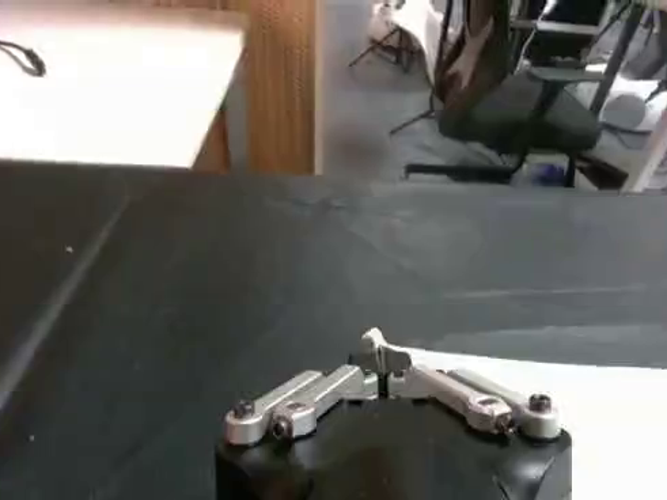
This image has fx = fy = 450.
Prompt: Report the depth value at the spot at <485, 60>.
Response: Approximately 132.0 centimeters

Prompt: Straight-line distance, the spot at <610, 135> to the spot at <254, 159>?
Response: Approximately 208.1 centimeters

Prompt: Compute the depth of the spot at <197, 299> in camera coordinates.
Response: Approximately 29.3 centimeters

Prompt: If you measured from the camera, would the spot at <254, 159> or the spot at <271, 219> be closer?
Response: The spot at <271, 219>

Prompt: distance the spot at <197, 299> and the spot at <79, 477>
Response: Approximately 11.4 centimeters

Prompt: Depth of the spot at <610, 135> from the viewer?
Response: Approximately 226.0 centimeters

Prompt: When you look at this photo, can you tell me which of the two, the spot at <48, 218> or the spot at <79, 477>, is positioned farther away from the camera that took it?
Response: The spot at <48, 218>

